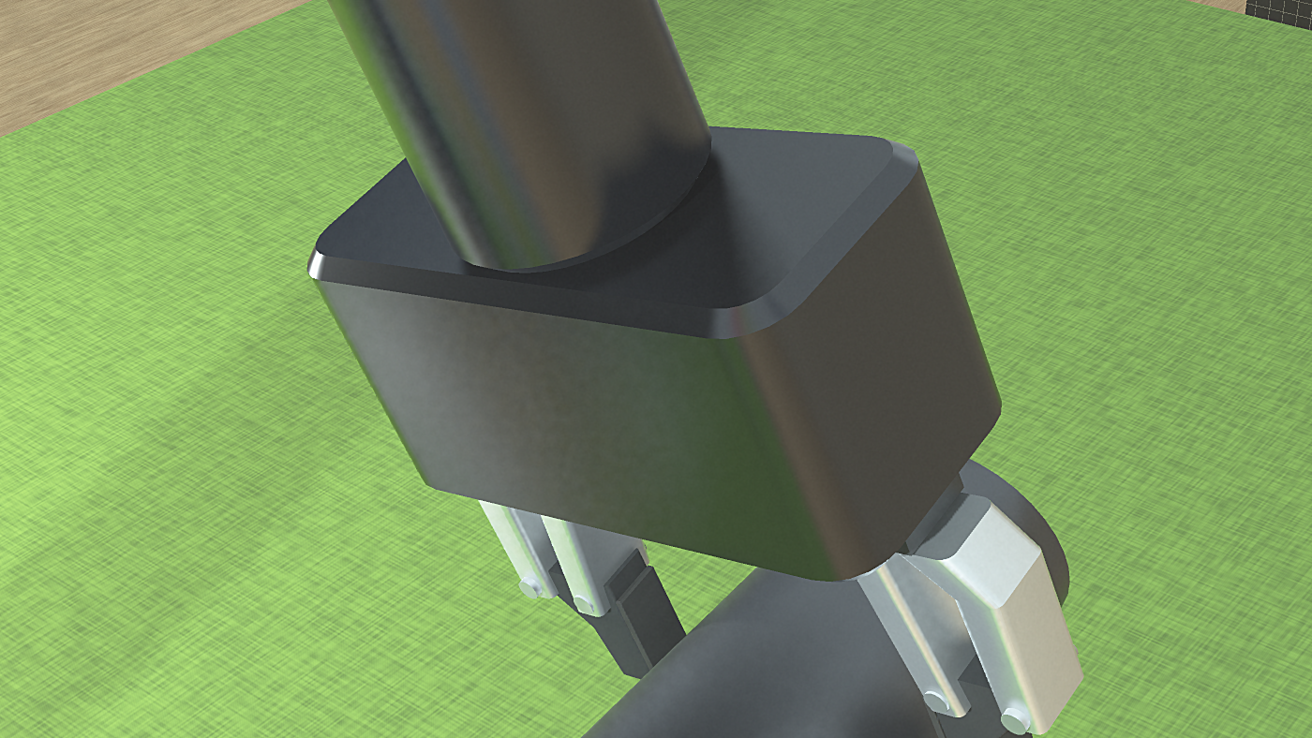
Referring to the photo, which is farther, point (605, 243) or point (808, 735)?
point (808, 735)

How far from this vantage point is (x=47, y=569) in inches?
40.06

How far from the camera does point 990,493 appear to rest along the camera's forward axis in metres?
0.395

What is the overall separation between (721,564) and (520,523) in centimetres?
60.9

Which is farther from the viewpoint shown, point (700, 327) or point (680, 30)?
point (680, 30)

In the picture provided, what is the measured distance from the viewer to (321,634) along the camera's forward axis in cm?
96.9

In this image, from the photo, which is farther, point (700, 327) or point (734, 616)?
point (734, 616)

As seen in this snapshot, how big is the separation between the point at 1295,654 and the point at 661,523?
0.674m

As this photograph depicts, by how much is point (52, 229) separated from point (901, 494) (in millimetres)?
1087

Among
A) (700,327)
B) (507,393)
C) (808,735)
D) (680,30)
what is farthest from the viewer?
(680,30)

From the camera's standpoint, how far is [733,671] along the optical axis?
1.193ft

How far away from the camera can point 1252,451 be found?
106.3 centimetres

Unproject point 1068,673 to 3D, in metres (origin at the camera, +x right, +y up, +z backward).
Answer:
(0.066, -0.049, -0.337)

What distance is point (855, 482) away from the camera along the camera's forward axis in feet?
0.990

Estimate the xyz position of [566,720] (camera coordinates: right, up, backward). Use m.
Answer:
(-0.039, -0.153, -0.913)

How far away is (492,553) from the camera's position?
3.330 ft

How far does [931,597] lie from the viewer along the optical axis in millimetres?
337

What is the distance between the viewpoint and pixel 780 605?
37.6 cm

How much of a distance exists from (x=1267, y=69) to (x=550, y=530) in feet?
3.820

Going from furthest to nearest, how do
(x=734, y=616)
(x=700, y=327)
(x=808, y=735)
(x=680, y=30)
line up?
(x=680, y=30), (x=734, y=616), (x=808, y=735), (x=700, y=327)

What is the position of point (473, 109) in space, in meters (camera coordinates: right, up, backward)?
(-0.026, 0.036, -0.294)

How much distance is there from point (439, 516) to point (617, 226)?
2.458ft

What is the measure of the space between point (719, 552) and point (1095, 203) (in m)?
1.008
